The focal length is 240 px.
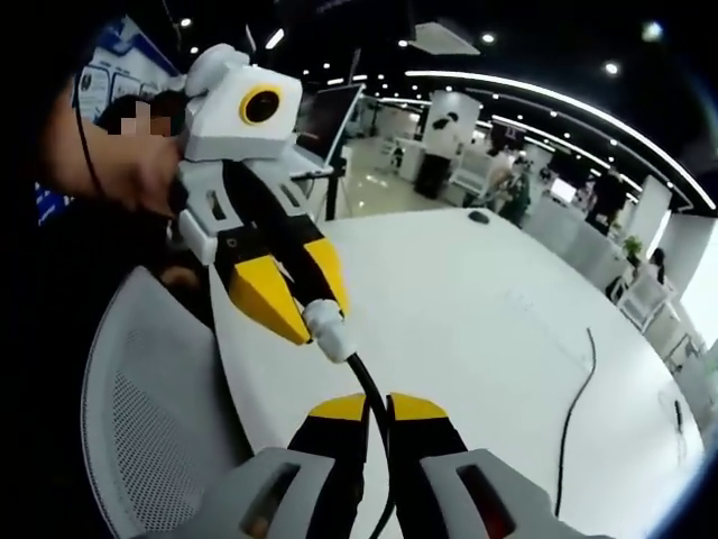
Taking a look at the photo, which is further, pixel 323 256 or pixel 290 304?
pixel 323 256

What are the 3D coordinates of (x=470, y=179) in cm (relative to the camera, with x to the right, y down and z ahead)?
(127.6, -125.5, 261.0)

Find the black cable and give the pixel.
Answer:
(361, 378)

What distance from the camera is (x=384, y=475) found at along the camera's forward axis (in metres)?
0.199

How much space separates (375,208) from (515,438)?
278.4cm

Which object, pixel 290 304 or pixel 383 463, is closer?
pixel 290 304

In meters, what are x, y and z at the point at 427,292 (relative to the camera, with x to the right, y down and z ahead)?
(0.120, 0.028, 0.475)

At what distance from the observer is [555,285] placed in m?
0.611

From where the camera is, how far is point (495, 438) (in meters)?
0.239

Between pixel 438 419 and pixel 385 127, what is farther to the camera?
pixel 385 127

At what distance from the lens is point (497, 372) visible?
0.333 metres

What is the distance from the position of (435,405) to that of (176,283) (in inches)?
29.21

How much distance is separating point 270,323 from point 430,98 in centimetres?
601.6

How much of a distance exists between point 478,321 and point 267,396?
0.389 metres

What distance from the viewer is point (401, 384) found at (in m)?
0.302

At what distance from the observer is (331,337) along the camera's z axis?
4.03 inches

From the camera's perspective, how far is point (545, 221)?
0.876 meters

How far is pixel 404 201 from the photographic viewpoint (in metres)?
3.185
